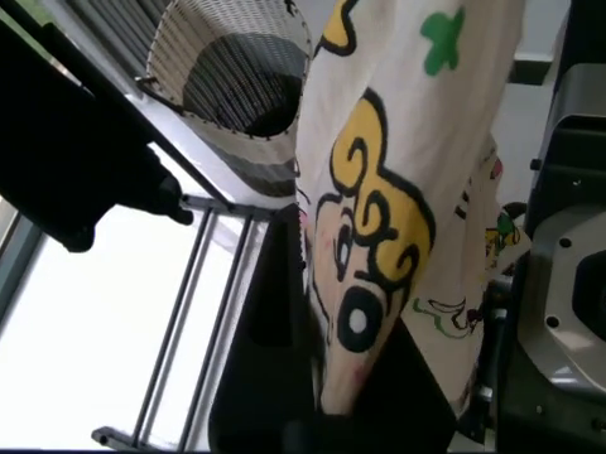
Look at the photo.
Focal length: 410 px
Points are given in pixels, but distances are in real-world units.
[INFO] Distance (the spot at pixel (580, 334), the spot at pixel (124, 246)): 1325 millimetres
[INFO] camera-to-spot at pixel (186, 95) distance: 1123 millimetres
[INFO] the spot at pixel (196, 95) distance from lens: 1169 millimetres
[INFO] true distance the spot at pixel (68, 318) to the spot at pixel (186, 95): 833 millimetres
[INFO] the spot at pixel (580, 334) z-depth: 312 millimetres
[INFO] the spot at pixel (196, 95)–the spot at pixel (140, 131) distance: 380 millimetres
[INFO] further back: the spot at pixel (140, 131) or the spot at pixel (124, 246): the spot at pixel (124, 246)
[INFO] the spot at pixel (284, 71) depth estimate: 1205 millimetres
